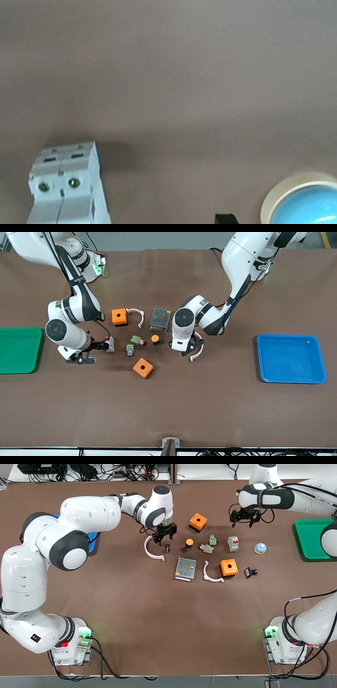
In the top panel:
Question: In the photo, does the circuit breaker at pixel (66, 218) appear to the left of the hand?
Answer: Yes.

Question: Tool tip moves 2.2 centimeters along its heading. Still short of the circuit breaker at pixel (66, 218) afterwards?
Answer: Yes.

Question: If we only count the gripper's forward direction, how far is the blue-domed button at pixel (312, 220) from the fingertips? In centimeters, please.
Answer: 7.0 centimeters.

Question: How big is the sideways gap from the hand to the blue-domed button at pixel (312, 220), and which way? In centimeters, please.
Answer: 12.8 centimeters right.

